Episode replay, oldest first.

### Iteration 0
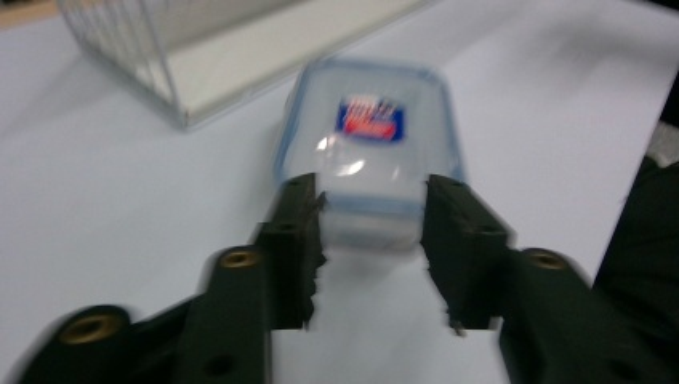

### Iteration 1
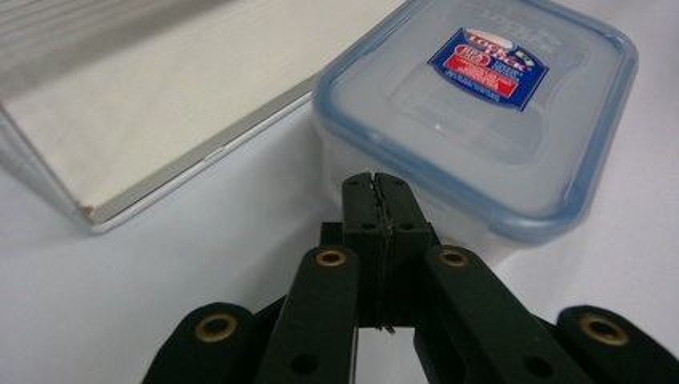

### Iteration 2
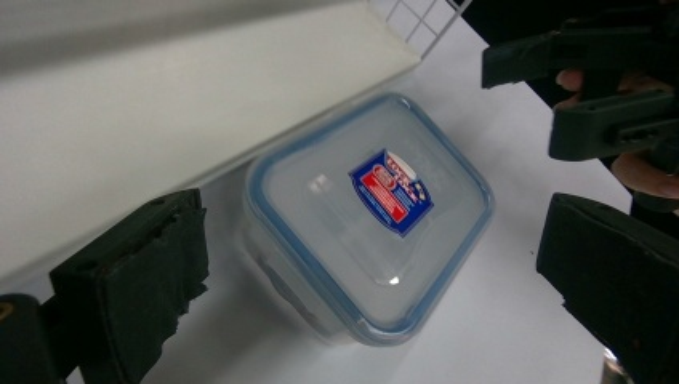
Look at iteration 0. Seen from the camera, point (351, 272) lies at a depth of 18.5 centimetres.
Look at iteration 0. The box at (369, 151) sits 17.1 centimetres from the camera.
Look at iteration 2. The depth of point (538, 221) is 29.3 centimetres.
